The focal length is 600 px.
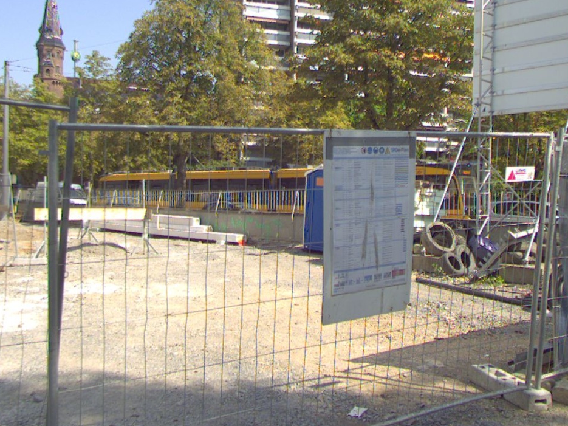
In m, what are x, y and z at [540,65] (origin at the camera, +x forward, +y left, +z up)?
(13.41, -5.61, 3.11)

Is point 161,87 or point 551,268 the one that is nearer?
point 551,268

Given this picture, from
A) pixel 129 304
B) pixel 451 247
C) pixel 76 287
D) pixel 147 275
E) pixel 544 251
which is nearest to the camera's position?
pixel 544 251

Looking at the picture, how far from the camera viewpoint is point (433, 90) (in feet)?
64.7

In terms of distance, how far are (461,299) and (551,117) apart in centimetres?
2845

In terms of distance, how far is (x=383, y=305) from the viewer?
345 inches

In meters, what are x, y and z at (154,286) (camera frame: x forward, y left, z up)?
(9.96, 2.16, -1.17)

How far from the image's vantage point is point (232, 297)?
9.17 m

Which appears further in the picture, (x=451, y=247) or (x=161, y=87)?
(x=161, y=87)

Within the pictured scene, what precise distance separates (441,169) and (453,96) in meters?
10.3

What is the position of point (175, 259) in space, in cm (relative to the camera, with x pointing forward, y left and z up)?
(1474, 268, -111)

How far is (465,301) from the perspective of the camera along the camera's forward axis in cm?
923

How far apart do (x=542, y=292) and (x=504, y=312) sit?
4072 millimetres

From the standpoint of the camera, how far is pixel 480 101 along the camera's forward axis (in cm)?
1380

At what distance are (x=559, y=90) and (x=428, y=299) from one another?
6595 millimetres

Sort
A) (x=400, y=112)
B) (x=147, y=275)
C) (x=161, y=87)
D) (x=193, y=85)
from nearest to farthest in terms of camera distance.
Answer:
(x=147, y=275) → (x=400, y=112) → (x=193, y=85) → (x=161, y=87)

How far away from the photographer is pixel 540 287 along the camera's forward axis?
4497 millimetres

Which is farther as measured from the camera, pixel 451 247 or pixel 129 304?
pixel 451 247

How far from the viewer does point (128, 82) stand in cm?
2913

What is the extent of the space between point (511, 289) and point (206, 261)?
6.64 meters

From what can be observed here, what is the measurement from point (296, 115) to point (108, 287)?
38470mm

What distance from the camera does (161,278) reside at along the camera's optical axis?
10947 mm

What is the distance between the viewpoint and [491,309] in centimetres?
870
